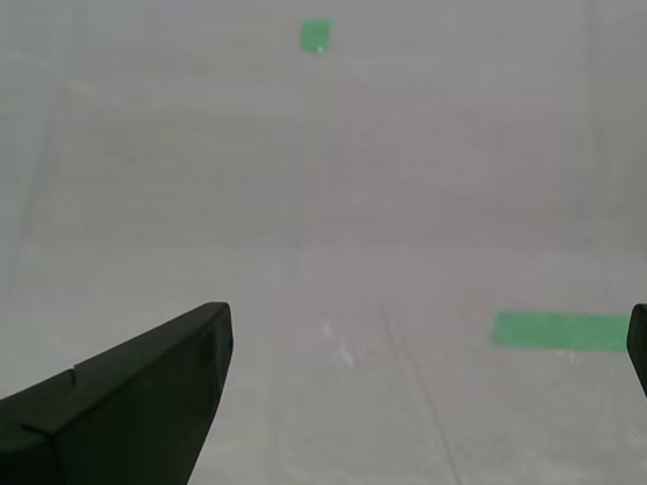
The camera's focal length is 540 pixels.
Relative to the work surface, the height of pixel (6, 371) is 0 cm.
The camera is 29 cm above the work surface.
